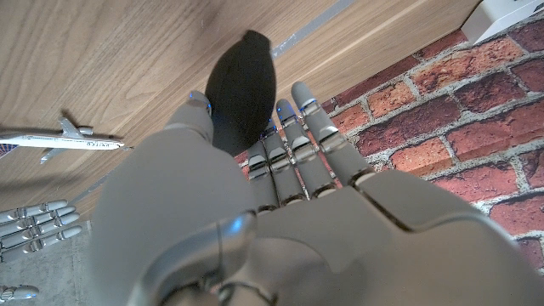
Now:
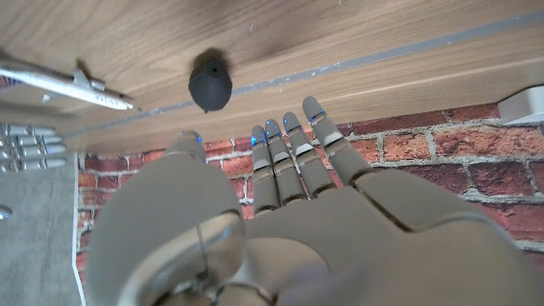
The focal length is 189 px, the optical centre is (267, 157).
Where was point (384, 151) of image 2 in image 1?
[371, 110]
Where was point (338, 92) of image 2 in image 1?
[306, 66]
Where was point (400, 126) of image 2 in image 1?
[379, 82]
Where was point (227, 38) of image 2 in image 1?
[185, 42]
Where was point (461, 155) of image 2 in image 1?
[443, 86]
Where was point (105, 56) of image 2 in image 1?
[85, 98]
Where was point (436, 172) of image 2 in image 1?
[426, 110]
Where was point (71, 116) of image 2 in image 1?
[72, 177]
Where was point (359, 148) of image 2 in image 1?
[348, 117]
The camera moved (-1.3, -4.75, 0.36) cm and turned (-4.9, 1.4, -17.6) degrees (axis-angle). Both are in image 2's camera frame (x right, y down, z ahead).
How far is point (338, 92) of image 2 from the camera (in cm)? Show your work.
Same point in image 1: (306, 66)
Lens distortion: small, but non-square pixels can throw off triangulation
Depth by eye ~ 32.3 cm
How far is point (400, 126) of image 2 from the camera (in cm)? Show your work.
Same point in image 1: (379, 82)
Lens distortion: small, but non-square pixels can throw off triangulation
Depth by eye ~ 43.9 cm
